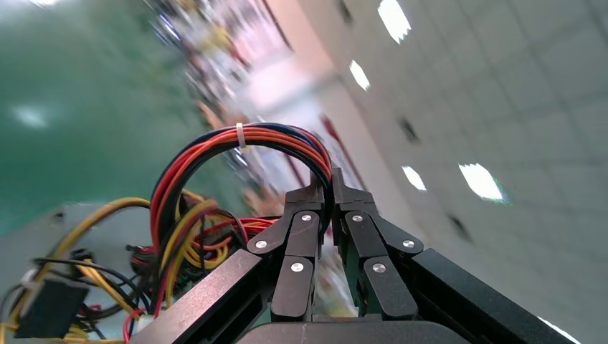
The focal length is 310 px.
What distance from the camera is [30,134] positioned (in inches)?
72.23

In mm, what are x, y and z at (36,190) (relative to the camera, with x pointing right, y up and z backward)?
(-1475, -85, -1696)

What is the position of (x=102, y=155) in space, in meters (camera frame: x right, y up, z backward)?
(-1.530, 0.153, -2.335)

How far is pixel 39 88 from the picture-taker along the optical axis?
2.052 meters

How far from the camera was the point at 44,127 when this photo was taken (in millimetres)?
1948

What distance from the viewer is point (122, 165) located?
2482mm

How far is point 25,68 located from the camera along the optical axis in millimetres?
2029

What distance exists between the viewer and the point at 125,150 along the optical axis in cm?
261.8

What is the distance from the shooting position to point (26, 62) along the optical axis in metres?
2.059

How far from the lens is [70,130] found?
2.144 meters

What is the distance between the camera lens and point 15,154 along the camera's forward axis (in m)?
1.680
